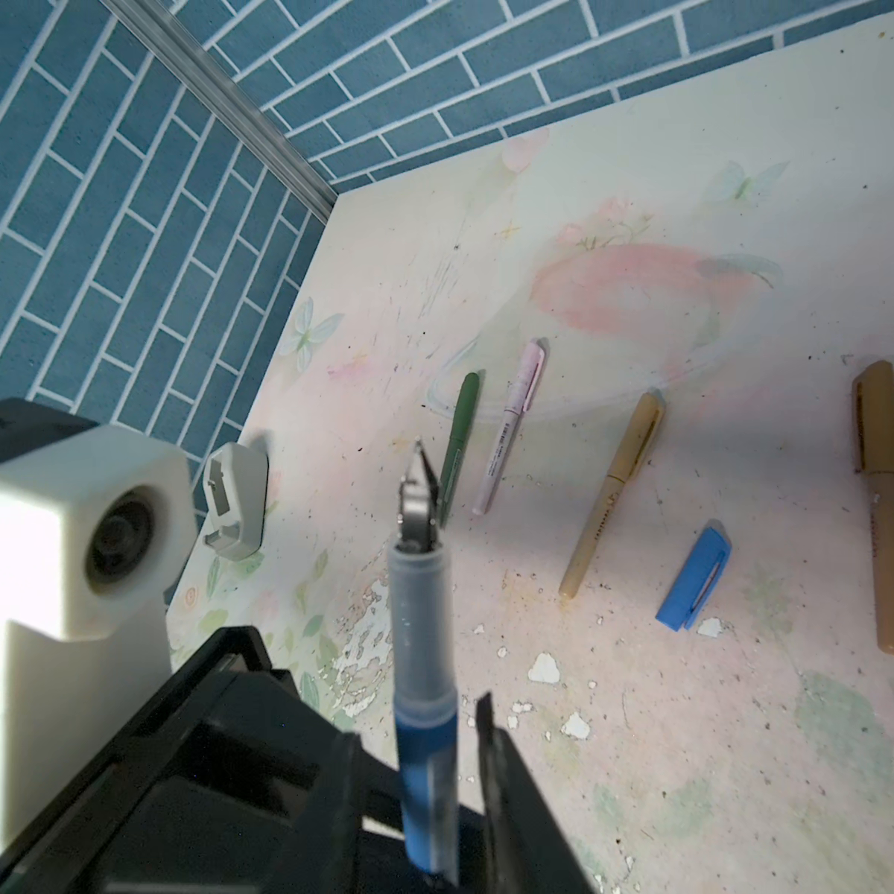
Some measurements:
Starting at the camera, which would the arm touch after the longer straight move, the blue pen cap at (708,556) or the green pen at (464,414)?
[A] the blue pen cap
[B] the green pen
[B]
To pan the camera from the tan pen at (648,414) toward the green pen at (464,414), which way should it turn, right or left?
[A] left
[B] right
[A]
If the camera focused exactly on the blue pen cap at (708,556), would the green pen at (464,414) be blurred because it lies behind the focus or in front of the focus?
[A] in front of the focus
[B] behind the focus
[B]
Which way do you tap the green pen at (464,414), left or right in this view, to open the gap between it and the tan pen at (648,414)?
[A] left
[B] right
[A]
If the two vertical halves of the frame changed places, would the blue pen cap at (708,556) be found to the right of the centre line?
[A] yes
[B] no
[B]
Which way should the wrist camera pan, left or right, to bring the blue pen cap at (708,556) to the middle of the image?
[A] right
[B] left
[A]
